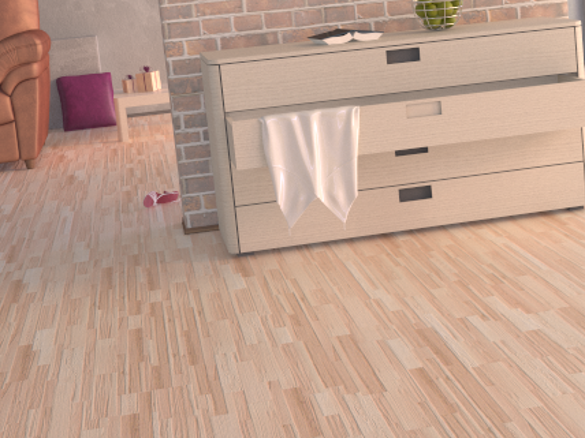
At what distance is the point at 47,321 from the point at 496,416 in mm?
1435

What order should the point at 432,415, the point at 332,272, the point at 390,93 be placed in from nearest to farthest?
the point at 432,415 → the point at 332,272 → the point at 390,93

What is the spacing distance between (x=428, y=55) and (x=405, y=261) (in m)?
0.66

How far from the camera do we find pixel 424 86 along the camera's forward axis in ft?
12.1

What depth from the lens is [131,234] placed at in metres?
4.25

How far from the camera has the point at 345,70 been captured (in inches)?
144

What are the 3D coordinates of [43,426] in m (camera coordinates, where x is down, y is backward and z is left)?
(0.41, -2.53, 0.50)

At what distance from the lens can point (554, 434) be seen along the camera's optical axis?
7.17ft

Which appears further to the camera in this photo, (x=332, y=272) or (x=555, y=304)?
(x=332, y=272)

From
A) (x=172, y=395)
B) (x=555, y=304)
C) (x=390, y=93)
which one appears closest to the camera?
(x=172, y=395)

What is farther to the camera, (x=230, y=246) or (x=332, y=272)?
(x=230, y=246)

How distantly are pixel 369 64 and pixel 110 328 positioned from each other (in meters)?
1.13

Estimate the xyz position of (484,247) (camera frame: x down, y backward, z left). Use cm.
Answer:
(8, -354, -56)

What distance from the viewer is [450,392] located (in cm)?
245

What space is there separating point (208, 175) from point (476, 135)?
1.02 m

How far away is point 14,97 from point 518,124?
3064 millimetres

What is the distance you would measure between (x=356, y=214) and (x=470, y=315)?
0.90 m

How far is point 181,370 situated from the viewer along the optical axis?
2774 millimetres

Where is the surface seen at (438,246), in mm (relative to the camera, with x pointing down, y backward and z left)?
(81, -3616, -435)

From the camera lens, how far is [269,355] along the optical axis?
9.20ft

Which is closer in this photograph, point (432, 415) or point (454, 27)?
point (432, 415)

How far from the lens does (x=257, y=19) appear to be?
13.3 feet

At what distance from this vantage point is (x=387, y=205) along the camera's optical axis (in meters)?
3.76
